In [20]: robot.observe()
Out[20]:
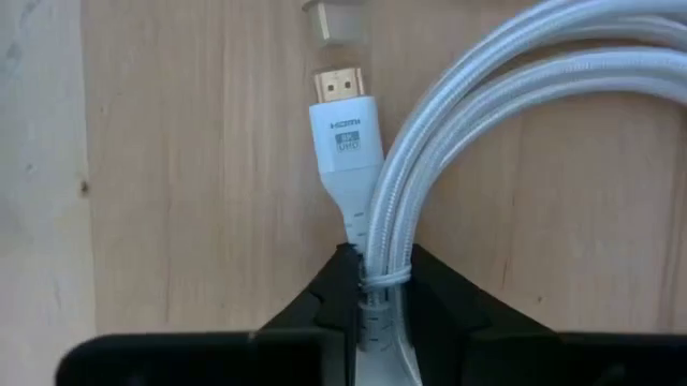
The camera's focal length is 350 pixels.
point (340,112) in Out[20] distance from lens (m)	0.09
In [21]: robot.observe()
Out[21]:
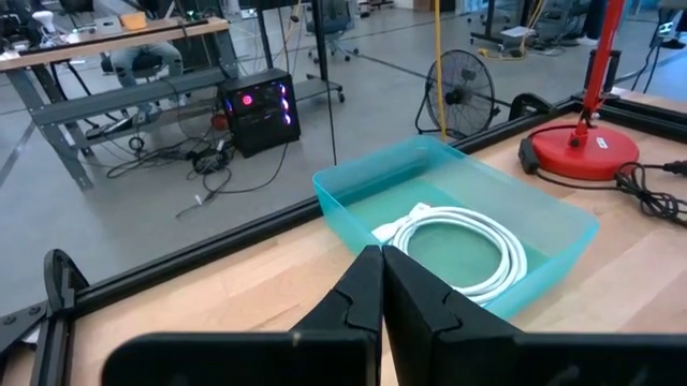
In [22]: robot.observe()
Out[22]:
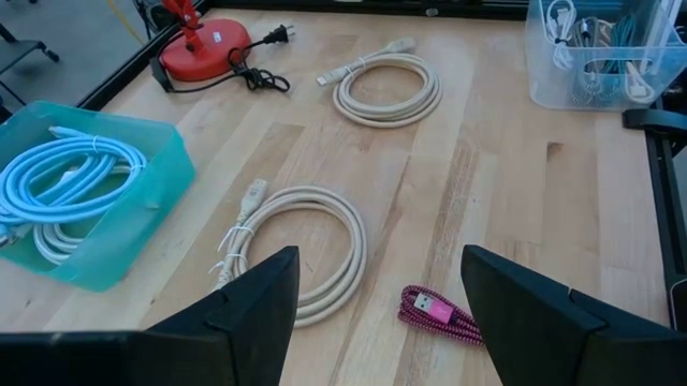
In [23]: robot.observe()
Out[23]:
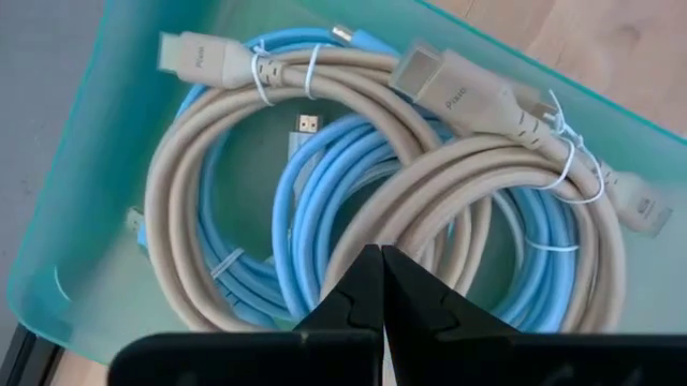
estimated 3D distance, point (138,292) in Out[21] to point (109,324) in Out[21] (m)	0.04
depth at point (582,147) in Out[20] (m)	0.10
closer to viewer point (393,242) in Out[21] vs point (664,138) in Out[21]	point (393,242) in Out[21]
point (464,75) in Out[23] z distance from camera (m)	0.12
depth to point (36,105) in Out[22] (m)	0.45
